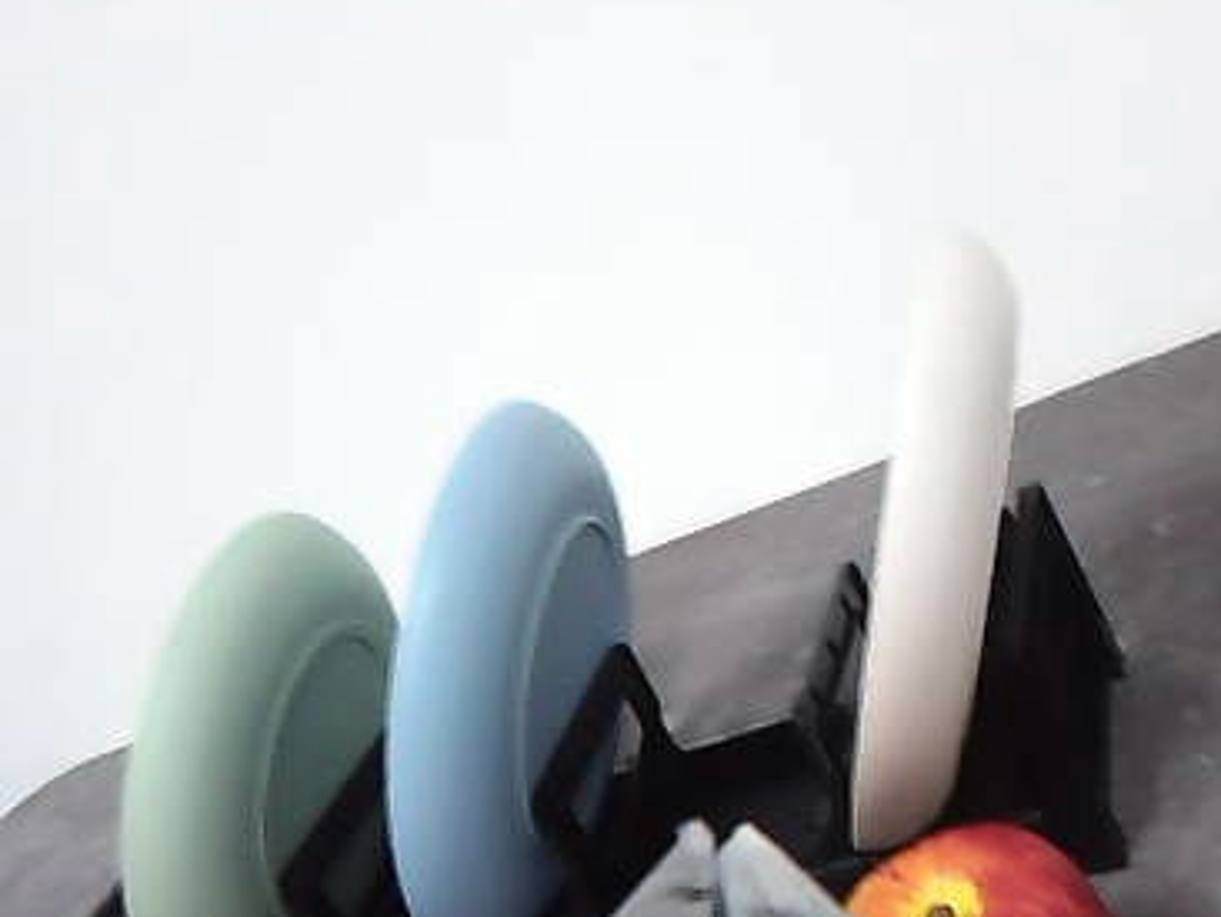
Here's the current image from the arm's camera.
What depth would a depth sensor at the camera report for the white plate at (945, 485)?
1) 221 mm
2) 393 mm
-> 2)
